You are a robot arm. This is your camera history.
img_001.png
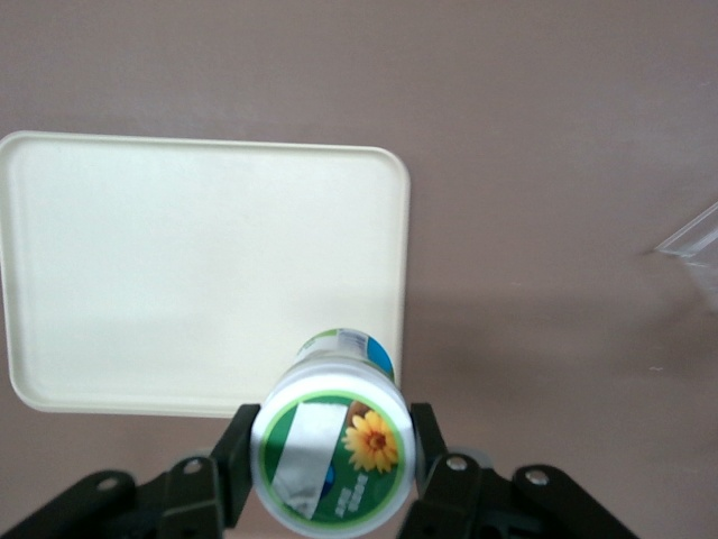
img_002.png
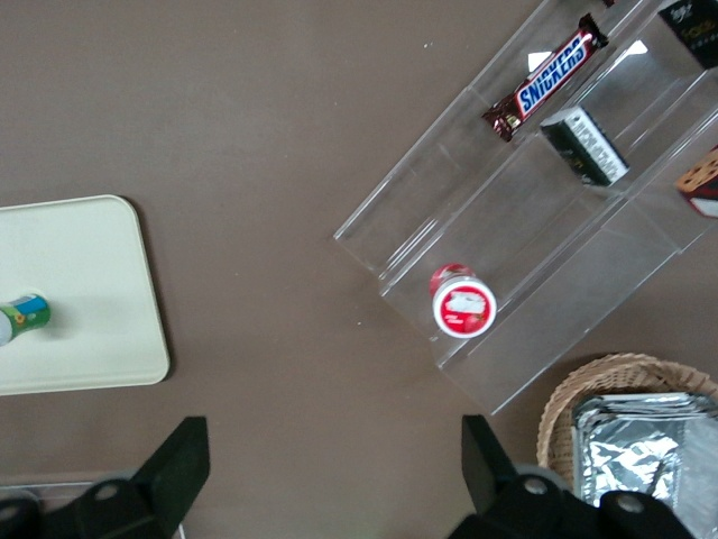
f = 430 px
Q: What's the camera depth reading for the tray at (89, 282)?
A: 59.1 cm
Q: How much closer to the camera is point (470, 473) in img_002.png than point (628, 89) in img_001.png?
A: 27.9 cm
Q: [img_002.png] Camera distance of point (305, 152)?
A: 53.5 cm
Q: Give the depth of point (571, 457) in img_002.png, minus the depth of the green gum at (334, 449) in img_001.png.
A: 39.8 cm
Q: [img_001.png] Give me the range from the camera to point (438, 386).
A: 44.6 cm
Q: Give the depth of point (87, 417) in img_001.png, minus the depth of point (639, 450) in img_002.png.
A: -8.2 cm
